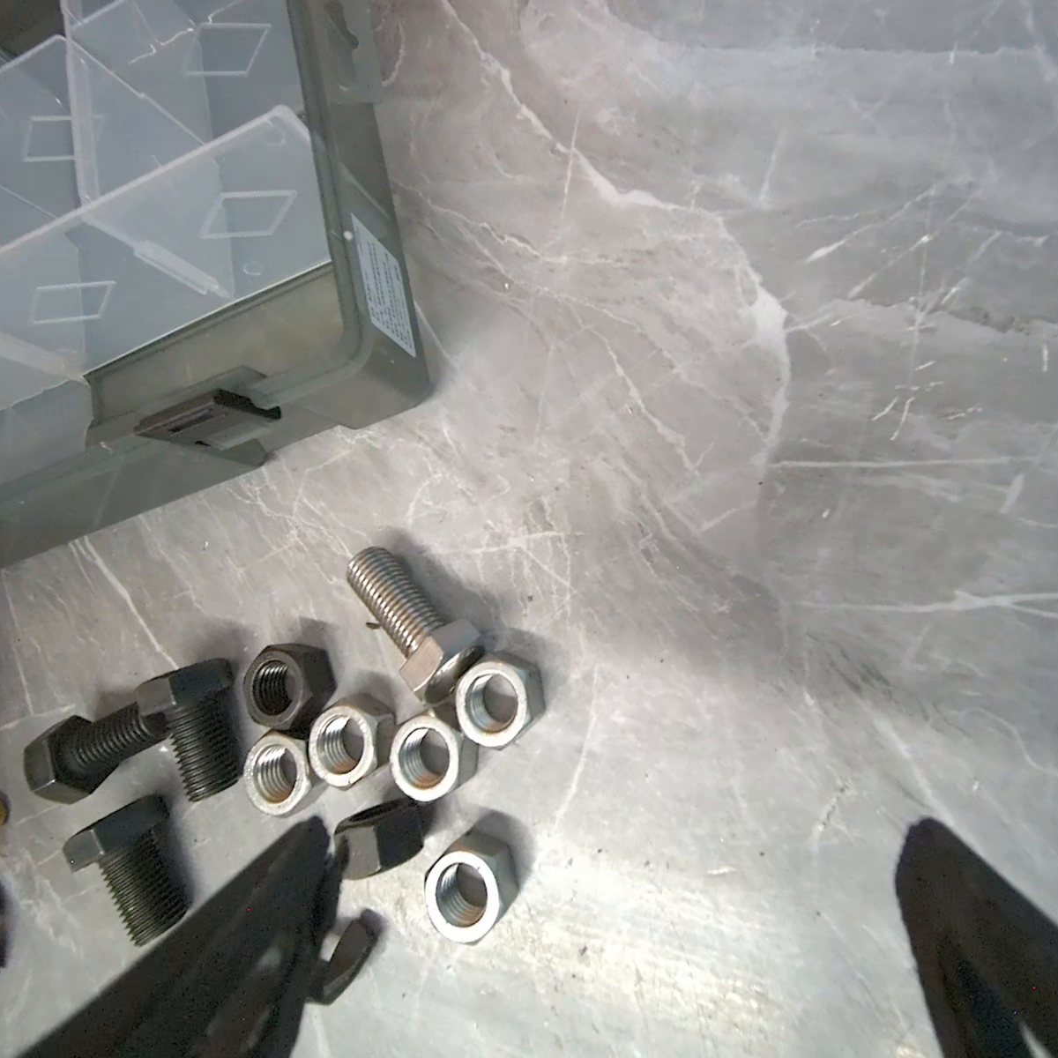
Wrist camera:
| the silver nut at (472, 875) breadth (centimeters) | 2.4 |
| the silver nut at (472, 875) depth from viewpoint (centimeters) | 18.0 |
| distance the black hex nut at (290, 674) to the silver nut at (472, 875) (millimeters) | 88 |
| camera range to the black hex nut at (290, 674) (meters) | 0.203 |
